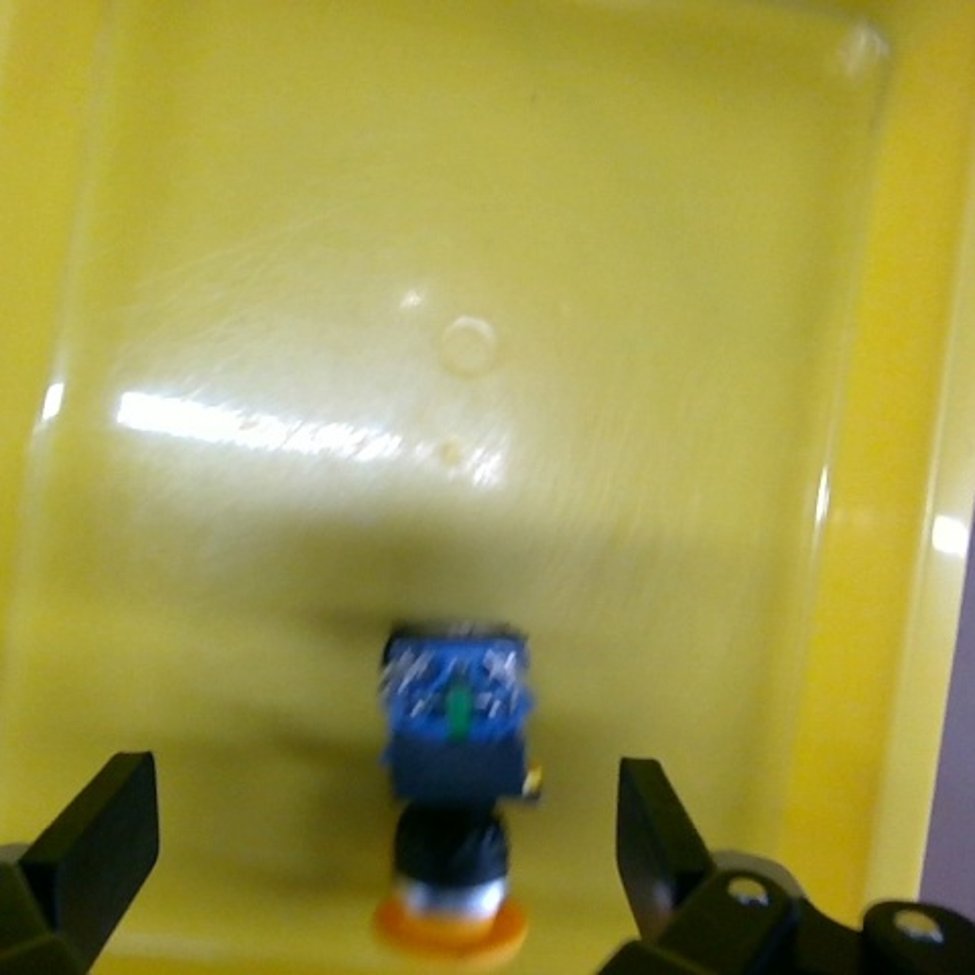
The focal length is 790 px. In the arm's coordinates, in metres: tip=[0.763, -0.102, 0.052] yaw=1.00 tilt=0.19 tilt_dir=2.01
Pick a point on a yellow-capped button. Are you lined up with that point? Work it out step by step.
Yellow-capped button: pixel (456, 758)
Where the gripper would land: (390, 745)
Error right in the picture ≈ 0.015 m
Error up in the picture ≈ -0.003 m
Picture right, in the arm's axes = (cos(yaw), sin(yaw)) = (cos(1.00), sin(1.00)) = (0.540, 0.841)
Picture up, in the arm's axes = (-sin(yaw), cos(yaw)) = (-0.841, 0.540)
Move = error right · picture right + error up · picture up = 0.015 · (0.540, 0.841) + (-0.003) · (-0.841, 0.540) = (0.011, 0.011) m
Goal = tip + move = (0.763, -0.102) + (0.011, 0.011) = (0.774, -0.091) m
Length of the move = √(0.011² + 0.011²) = 0.016 m
Lined up (within 0.02 m)? 0.016 < 0.02, so yes
